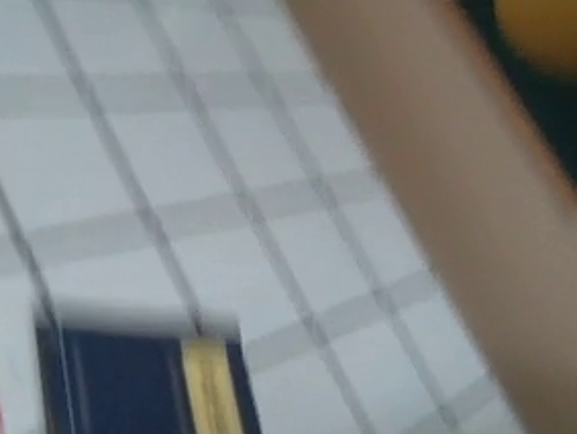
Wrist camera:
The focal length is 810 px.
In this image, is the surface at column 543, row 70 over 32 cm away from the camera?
Yes.
